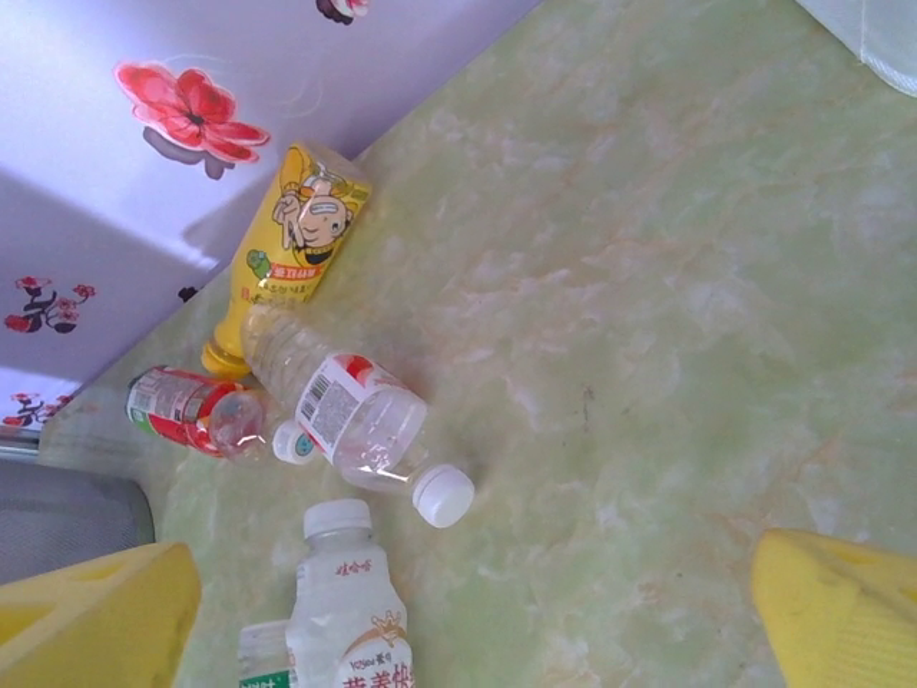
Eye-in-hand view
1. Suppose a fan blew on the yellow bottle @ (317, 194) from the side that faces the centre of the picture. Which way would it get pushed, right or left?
Left
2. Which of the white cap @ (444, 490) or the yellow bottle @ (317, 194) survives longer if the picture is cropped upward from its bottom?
The yellow bottle
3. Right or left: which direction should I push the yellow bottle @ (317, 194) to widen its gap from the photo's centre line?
Left
